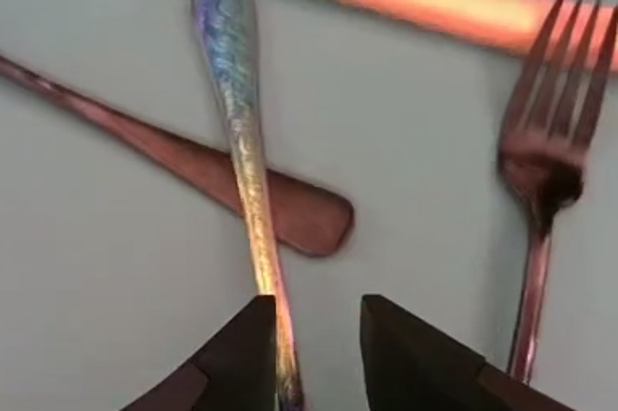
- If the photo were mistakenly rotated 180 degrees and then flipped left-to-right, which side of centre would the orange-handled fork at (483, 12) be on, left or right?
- right
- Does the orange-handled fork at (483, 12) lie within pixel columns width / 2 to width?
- yes
